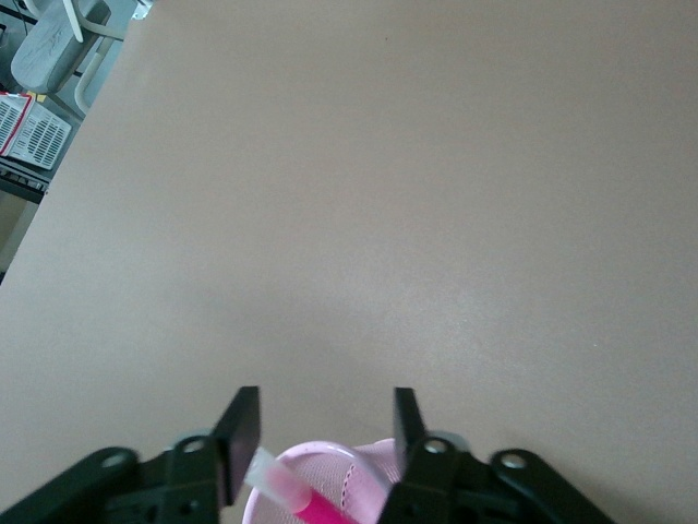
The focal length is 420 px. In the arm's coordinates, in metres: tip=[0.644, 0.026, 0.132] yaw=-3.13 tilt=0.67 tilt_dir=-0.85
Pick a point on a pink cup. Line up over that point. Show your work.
Pink cup: pixel (360, 466)
Spot straight below the gripper: (432, 433)
Error right in the image ≈ -0.008 m
Error up in the image ≈ -0.016 m
Image right, in the arm's axes = (cos(yaw), sin(yaw)) = (cos(-3.13), sin(-3.13)) = (-1.000, -0.012)
Image up, in the arm's axes = (-sin(yaw), cos(yaw)) = (0.012, -1.000)
Move = error right × image right + error up × image up = -0.008 × (-1.000, -0.012) + (-0.016) × (0.012, -1.000) = (0.008, 0.016) m
New position = tip + move = (0.644, 0.026) + (0.008, 0.016) = (0.652, 0.042) m
Length of the move = √(0.008² + 0.016²) = 0.018 m
Lined up before moving (within 0.02 m)? 0.018 < 0.02, so yes
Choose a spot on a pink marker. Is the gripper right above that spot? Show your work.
Pink marker: pixel (291, 493)
Spot straight below the gripper: (432, 433)
Error right in the image ≈ -0.035 m
Error up in the image ≈ -0.027 m
Image right, in the arm's axes = (cos(yaw), sin(yaw)) = (cos(-3.13), sin(-3.13)) = (-1.000, -0.012)
Image up, in the arm's axes = (-sin(yaw), cos(yaw)) = (0.012, -1.000)
Move = error right × image right + error up × image up = -0.035 × (-1.000, -0.012) + (-0.027) × (0.012, -1.000) = (0.035, 0.027) m
New position = tip + move = (0.644, 0.026) + (0.035, 0.027) = (0.679, 0.053) m
Length of the move = √(0.035² + 0.027²) = 0.044 m
Lined up (within 0.02 m)? 0.044 ≥ 0.02, so no
